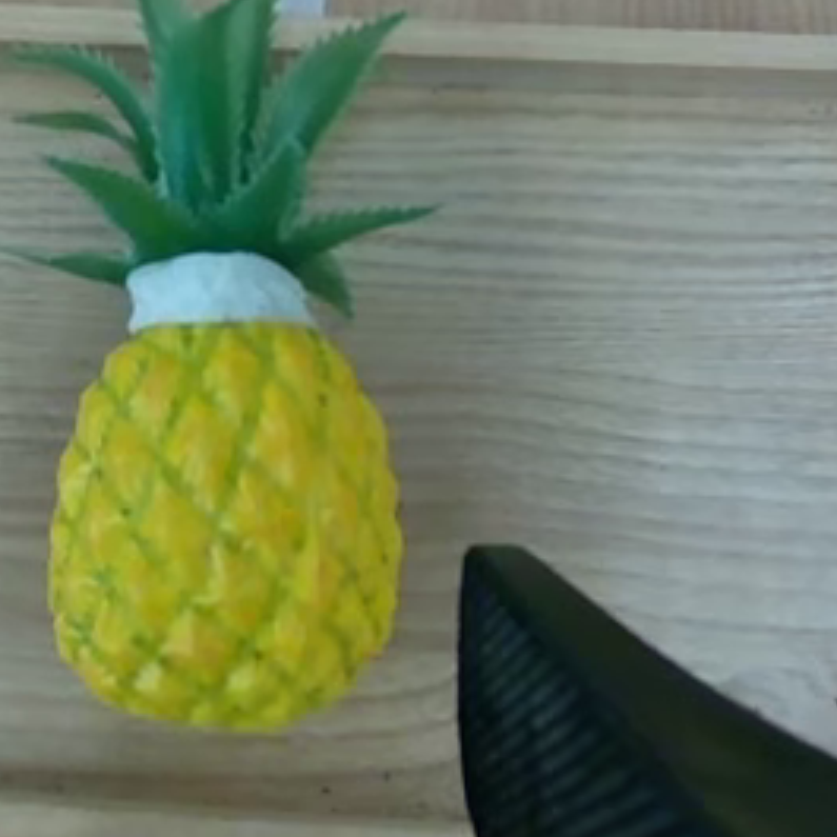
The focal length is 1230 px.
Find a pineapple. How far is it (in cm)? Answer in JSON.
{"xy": [225, 522], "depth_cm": 18.0}
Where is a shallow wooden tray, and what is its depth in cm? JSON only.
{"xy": [668, 355], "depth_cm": 24.3}
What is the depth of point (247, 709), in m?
0.18
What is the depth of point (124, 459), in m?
0.19
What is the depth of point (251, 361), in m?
0.19
